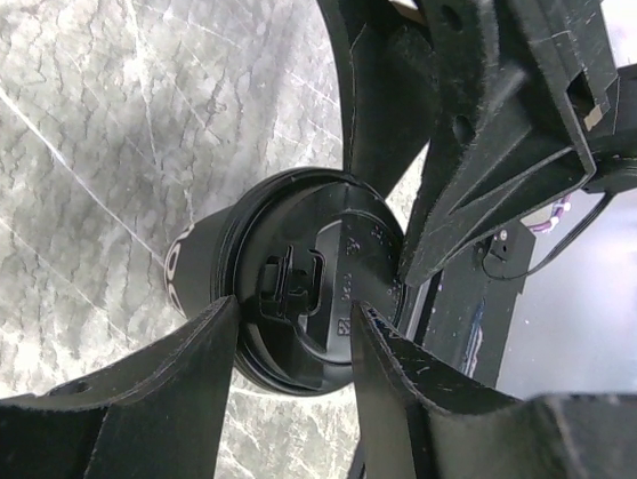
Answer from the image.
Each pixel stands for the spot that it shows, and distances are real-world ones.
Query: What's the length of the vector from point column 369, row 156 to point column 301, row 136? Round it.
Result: 5 in.
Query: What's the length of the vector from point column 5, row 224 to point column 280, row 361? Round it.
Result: 6 in.
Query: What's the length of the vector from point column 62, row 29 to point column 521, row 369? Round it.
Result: 19 in.
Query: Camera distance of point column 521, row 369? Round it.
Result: 18 in.
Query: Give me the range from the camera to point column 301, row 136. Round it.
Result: 12 in.
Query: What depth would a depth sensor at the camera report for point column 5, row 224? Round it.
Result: 8 in.
